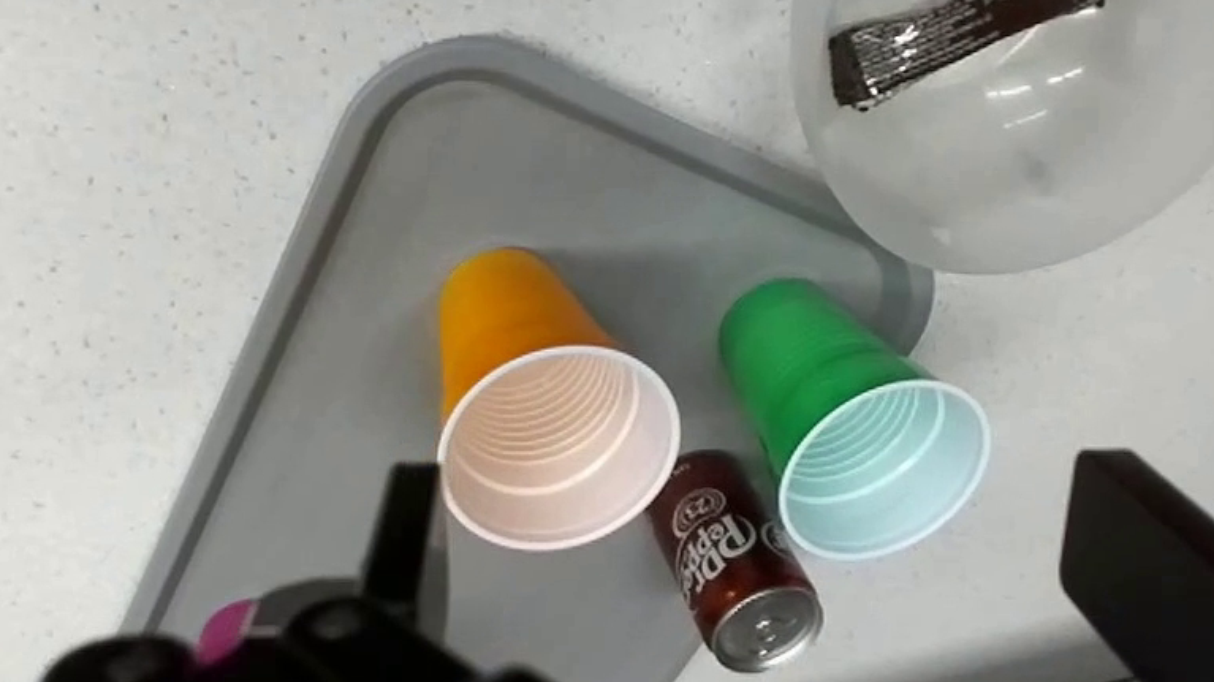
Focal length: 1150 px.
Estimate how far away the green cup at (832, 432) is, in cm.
51.6
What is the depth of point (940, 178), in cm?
50.1
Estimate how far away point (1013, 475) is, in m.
0.666
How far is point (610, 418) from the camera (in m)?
0.477
